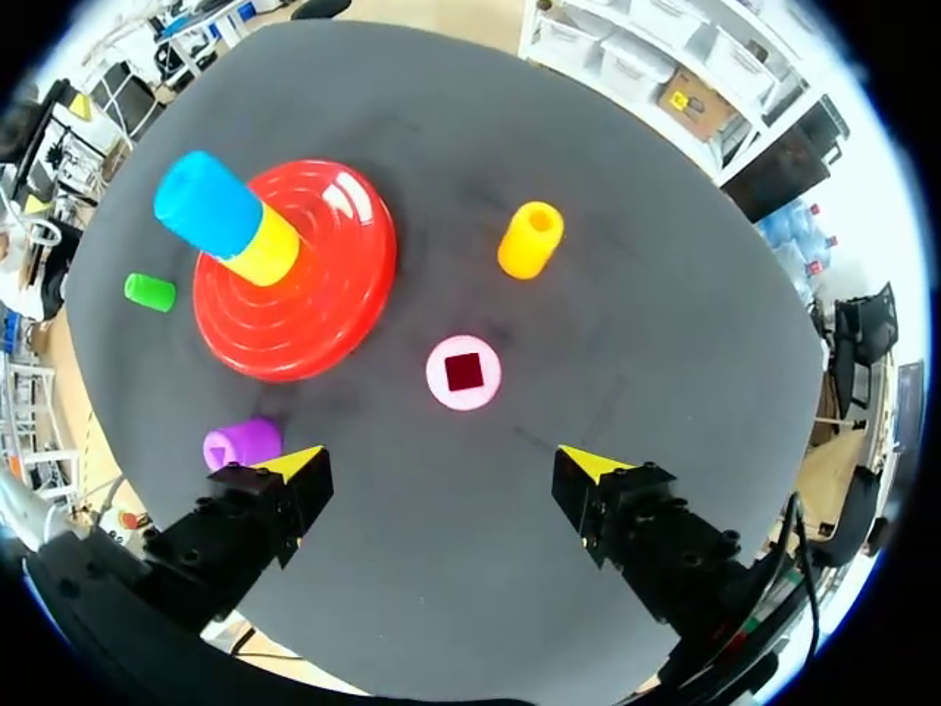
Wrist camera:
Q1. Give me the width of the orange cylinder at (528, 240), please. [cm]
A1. 3.0 cm

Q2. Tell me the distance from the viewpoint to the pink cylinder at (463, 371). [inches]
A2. 5.9 in

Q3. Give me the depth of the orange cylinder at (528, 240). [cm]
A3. 16.0 cm

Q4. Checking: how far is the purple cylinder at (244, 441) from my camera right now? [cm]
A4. 15.5 cm

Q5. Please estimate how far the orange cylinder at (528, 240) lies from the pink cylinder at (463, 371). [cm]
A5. 7.9 cm

